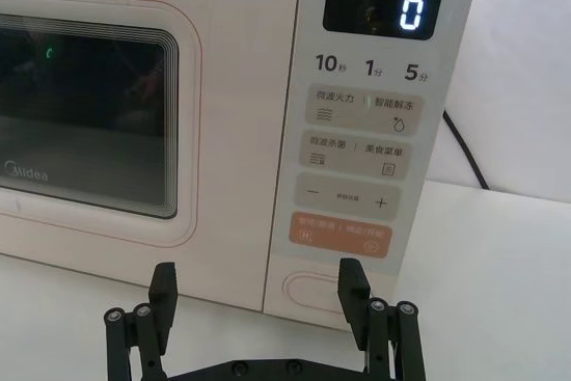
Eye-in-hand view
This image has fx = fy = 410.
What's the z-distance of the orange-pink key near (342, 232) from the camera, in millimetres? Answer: Close to 244 millimeters.
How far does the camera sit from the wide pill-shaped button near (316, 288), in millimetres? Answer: The depth is 263 millimeters.
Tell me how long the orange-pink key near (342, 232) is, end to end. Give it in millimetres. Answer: I'd say 58 millimeters.
